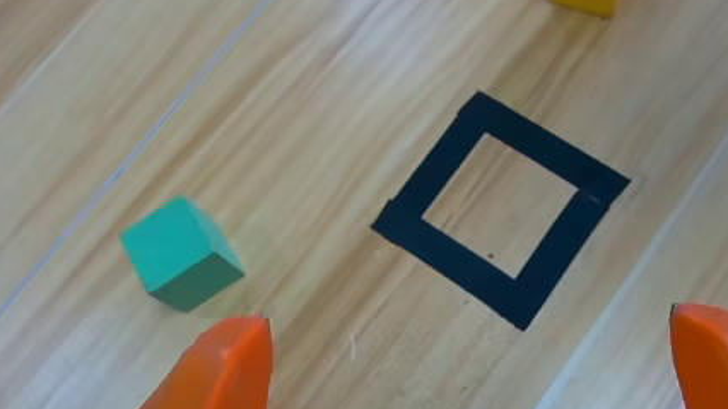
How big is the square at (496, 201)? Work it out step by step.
Physical span ≈ 10.1 cm
Edge pixels: (429, 154), (575, 256)
Span in pixels = sqrt((575 - 429)^2 + (256 - 154)^2) = 178 px
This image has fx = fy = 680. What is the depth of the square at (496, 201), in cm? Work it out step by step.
Depth = focal length * physical span / span in pixels = 680 * 10.1 / 178 = 38.6 cm
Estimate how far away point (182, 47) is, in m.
0.428
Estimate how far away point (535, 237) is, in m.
0.361
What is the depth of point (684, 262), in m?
0.346
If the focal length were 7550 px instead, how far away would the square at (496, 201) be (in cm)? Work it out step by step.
Depth = focal length * physical span / span in pixels = 7550 * 10.1 / 178 = 428.4 cm
